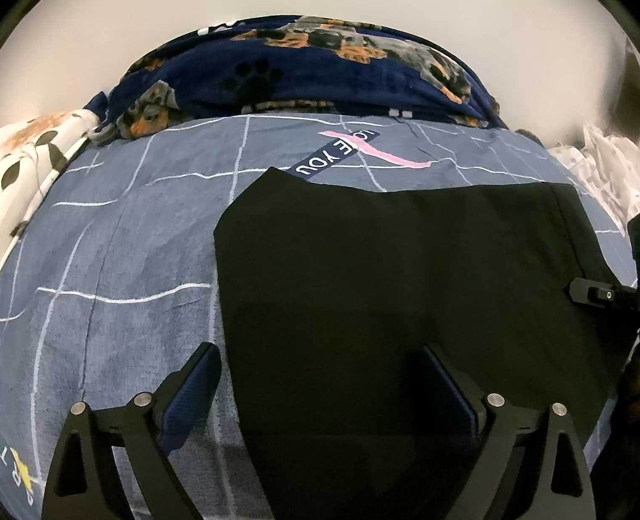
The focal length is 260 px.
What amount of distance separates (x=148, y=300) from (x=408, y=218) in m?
0.17

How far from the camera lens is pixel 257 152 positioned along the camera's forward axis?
0.24 metres

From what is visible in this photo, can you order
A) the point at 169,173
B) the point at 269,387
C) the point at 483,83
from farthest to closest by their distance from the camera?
the point at 483,83, the point at 169,173, the point at 269,387

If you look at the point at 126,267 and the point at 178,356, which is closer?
the point at 178,356

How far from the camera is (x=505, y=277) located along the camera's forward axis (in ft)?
0.46

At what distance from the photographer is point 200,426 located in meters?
0.09

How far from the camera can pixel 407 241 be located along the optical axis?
5.89 inches

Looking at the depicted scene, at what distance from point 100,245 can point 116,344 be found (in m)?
0.09

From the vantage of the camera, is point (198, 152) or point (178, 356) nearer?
point (178, 356)

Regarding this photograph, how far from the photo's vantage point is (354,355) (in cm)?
11.2

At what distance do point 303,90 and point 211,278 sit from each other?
29.3 cm

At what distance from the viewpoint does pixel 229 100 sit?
0.944 feet

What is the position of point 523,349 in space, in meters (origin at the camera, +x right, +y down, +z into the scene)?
(0.120, 0.051, 0.111)

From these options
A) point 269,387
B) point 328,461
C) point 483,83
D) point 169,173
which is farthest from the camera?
point 483,83

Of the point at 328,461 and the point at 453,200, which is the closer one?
the point at 328,461

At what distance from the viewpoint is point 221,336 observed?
121mm

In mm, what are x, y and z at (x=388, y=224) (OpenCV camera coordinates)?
(42, -22, 156)

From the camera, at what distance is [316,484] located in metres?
0.07

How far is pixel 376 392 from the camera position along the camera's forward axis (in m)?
0.10

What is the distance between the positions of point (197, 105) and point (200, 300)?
0.29m

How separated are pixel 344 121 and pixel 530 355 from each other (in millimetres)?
332

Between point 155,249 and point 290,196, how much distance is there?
3.94 inches

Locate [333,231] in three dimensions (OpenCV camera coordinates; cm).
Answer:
(0.8, -1.6, 14.8)
